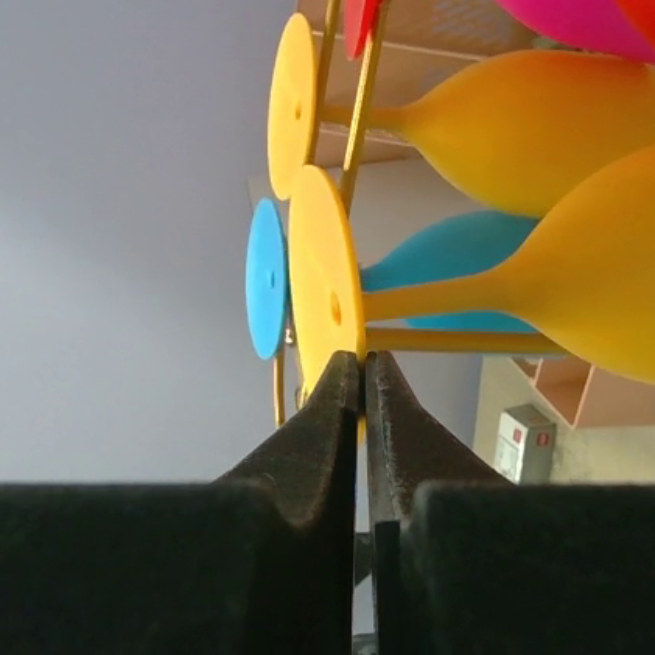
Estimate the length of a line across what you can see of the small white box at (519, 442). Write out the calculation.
Real size ~ 5.8 cm
Endpoints: (497, 440), (552, 447)
Apparent size = sqrt((552 - 497)**2 + (447 - 440)**2) = 55 px
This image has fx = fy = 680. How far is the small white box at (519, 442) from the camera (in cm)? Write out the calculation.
Depth = focal length * real size / apparent size = 680 * 5.8 / 55 = 71.7 cm
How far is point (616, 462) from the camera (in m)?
0.59
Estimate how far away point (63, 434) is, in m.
0.75
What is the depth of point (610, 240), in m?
0.17
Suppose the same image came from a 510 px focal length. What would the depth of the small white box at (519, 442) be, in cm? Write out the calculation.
Depth = focal length * real size / apparent size = 510 * 5.8 / 55 = 53.8 cm
